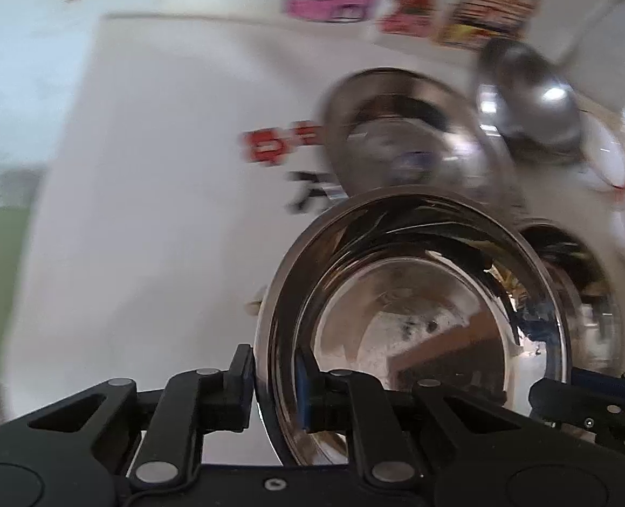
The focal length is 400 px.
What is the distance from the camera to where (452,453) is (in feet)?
0.215

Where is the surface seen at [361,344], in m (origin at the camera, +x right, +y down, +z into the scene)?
(0.024, 0.043, 0.189)

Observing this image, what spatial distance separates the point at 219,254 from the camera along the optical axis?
258 millimetres

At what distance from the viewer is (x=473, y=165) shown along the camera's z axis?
322 mm

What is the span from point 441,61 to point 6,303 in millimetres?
629

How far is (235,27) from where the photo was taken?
312 mm

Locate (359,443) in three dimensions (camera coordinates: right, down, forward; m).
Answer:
(0.009, 0.036, 0.069)

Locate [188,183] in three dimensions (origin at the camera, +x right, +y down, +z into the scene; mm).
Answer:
(-86, -49, 269)

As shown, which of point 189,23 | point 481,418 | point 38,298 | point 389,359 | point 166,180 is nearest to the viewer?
point 481,418

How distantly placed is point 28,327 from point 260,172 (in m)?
0.197

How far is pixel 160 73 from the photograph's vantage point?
0.294m

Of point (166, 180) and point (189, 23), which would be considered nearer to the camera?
point (166, 180)

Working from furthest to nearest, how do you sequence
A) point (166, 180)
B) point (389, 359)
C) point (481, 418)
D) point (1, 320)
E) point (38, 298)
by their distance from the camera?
1. point (1, 320)
2. point (166, 180)
3. point (38, 298)
4. point (389, 359)
5. point (481, 418)

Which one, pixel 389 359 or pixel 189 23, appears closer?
pixel 389 359

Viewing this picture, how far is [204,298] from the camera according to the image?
0.810 feet

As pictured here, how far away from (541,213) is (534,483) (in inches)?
13.41

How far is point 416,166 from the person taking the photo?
0.314m

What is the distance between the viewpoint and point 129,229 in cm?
25.0

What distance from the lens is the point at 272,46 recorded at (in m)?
0.326

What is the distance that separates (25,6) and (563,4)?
49.0 cm

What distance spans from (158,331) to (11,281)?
1.347 ft

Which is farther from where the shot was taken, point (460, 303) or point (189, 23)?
point (189, 23)
